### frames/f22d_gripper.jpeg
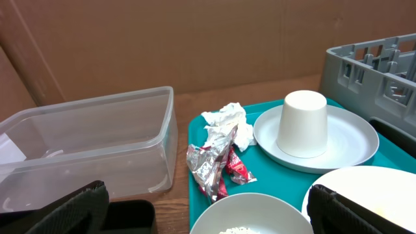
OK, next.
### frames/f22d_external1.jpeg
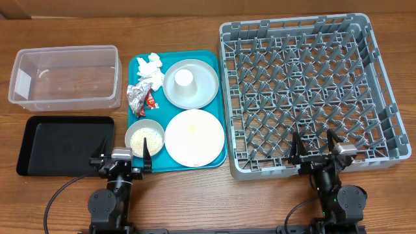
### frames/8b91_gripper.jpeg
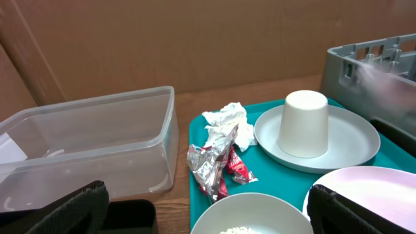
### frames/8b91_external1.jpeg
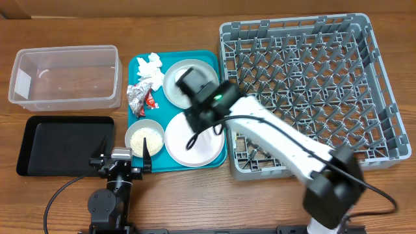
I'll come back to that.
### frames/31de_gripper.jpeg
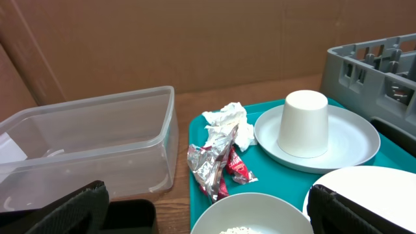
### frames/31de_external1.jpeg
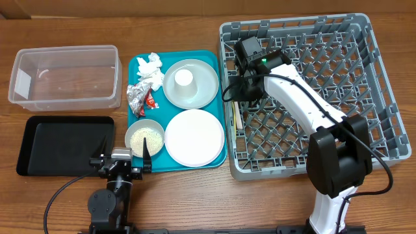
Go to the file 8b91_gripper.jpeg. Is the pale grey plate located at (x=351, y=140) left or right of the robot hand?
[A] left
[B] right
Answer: B
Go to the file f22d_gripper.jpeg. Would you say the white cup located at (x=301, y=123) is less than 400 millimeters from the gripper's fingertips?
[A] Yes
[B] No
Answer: A
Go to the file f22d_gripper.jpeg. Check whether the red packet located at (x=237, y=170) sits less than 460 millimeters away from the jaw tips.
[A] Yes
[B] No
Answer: A
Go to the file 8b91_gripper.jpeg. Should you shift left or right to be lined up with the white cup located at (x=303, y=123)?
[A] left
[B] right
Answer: B
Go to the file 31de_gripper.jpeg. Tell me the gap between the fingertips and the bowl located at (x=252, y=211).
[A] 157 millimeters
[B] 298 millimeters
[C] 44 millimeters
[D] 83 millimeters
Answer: A
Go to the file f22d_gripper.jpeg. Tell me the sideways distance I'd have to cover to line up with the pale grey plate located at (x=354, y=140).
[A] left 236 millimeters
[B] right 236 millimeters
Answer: B
